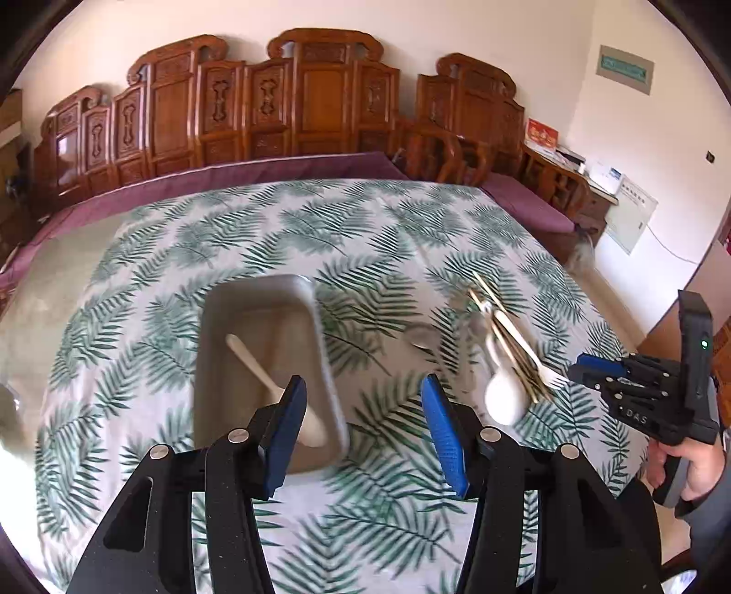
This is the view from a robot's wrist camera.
range to the point at 171,121:
81.8 centimetres
camera-to-point at 391,170 distance:
104.0 centimetres
range to the point at 534,506:
19.7 centimetres
estimated 3D distance, the point at 534,506 to the point at 267,391:
30.6 centimetres
